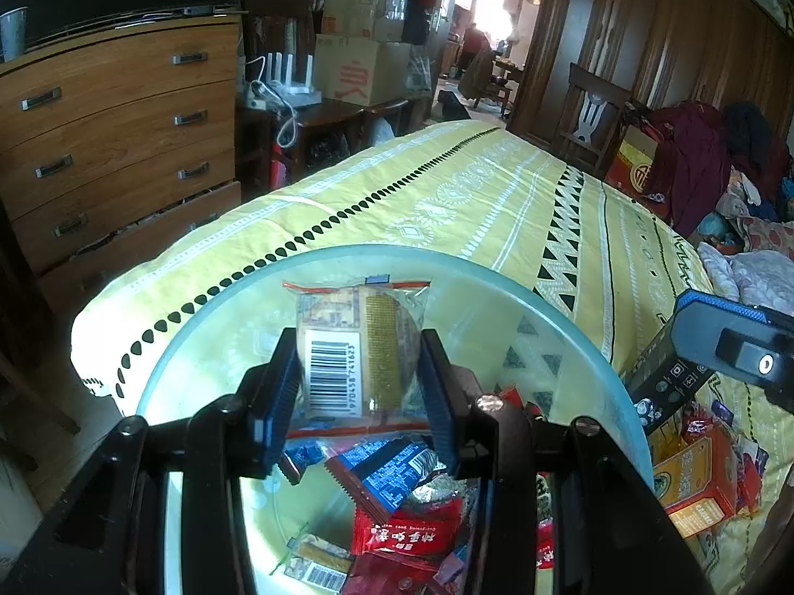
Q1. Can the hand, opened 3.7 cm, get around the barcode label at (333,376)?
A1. Yes.

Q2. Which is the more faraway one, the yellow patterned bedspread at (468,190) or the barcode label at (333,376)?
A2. yellow patterned bedspread

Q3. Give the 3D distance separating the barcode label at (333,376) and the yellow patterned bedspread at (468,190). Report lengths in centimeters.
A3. 63.6

